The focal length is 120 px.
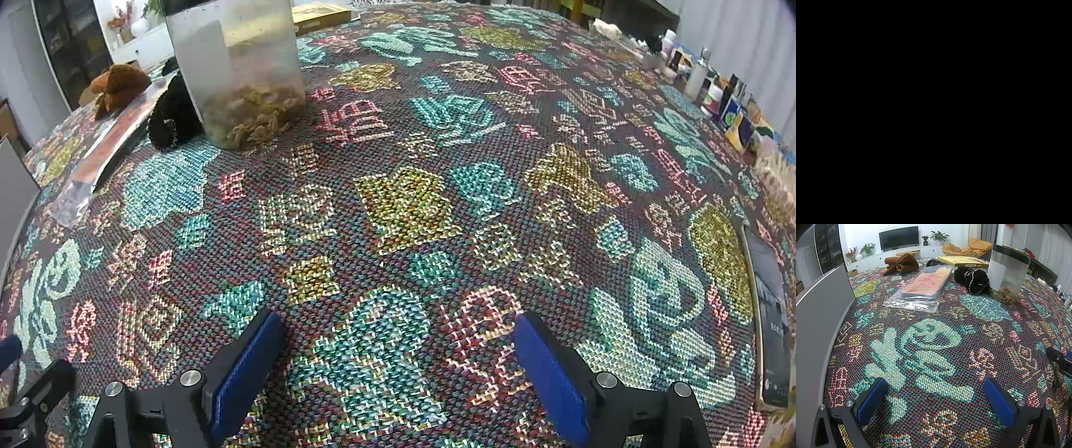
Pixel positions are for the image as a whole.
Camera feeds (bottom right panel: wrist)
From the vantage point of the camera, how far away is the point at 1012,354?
123 millimetres

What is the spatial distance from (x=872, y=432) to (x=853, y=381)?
6.1cm

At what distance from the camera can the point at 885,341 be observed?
0.14m

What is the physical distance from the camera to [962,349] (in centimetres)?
13.0

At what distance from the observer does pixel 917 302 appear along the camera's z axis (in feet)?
0.61

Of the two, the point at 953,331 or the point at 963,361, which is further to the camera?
the point at 953,331

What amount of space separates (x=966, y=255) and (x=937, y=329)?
5.943 ft

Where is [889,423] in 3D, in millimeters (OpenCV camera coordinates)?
(-41, 77, 75)

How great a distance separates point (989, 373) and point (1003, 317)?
0.360 feet

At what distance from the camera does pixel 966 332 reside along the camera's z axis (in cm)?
14.7

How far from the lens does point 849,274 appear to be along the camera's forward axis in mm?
1680

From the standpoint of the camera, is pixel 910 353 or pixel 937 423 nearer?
pixel 937 423

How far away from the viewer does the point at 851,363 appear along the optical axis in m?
0.11

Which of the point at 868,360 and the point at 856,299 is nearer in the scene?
the point at 868,360

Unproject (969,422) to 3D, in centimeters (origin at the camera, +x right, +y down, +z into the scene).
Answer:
(3.2, 7.6, 7.7)

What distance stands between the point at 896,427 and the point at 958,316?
0.16 m

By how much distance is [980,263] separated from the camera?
357 mm
